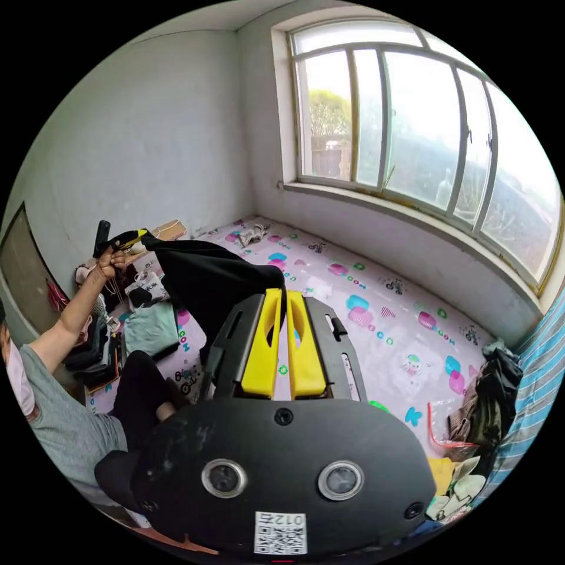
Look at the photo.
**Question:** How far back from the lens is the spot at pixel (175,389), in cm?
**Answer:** ~79.6 cm.

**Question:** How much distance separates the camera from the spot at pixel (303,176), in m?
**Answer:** ~1.903 m.

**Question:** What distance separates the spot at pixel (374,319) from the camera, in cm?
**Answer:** ~110.2 cm.

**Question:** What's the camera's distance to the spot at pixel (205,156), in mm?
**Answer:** ~1673 mm.

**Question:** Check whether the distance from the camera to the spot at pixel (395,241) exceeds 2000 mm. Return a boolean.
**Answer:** False

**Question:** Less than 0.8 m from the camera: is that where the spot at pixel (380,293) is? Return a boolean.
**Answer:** False

